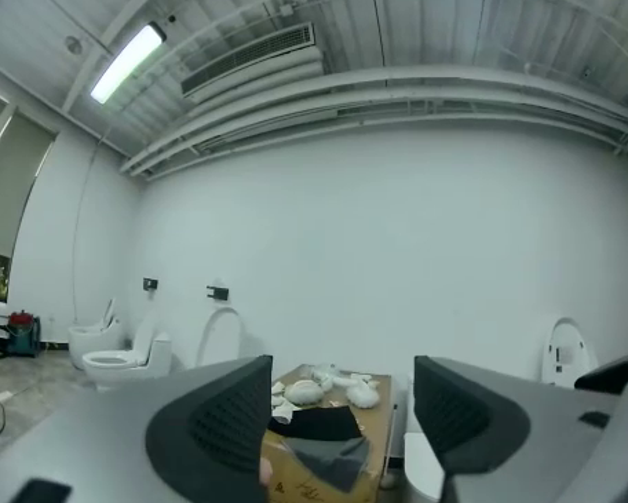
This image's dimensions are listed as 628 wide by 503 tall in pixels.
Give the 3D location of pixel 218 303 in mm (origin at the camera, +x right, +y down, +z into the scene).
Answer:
(-794, 423, 1642)

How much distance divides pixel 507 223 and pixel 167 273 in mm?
2984

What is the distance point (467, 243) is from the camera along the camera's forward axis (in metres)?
1.083

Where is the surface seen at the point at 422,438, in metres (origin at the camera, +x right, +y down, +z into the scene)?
(0.472, 0.876, 0.675)

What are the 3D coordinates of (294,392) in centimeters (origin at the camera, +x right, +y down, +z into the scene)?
(-9.6, 57.4, 75.9)

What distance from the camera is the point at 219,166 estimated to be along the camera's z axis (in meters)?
2.108

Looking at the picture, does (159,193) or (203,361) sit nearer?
(203,361)

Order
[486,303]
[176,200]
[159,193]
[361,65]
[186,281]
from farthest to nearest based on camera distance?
[159,193]
[176,200]
[186,281]
[361,65]
[486,303]

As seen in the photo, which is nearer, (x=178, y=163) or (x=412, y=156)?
(x=412, y=156)

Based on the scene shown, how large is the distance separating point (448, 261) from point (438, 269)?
0.082m

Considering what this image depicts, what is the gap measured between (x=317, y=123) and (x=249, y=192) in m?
0.852

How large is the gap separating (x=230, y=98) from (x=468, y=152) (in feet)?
6.448

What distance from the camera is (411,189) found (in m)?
1.301

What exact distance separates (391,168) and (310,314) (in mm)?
1179

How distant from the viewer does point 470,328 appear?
3.155ft

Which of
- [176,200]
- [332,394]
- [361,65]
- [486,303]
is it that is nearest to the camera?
[332,394]

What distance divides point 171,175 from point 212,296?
76.46 inches

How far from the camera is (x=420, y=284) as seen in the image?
1.133 meters

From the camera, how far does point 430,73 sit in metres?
0.982

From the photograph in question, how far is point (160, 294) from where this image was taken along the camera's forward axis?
1973 mm

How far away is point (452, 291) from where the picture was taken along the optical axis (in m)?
1.053

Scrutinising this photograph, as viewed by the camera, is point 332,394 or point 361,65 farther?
point 361,65

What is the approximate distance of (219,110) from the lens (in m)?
1.581
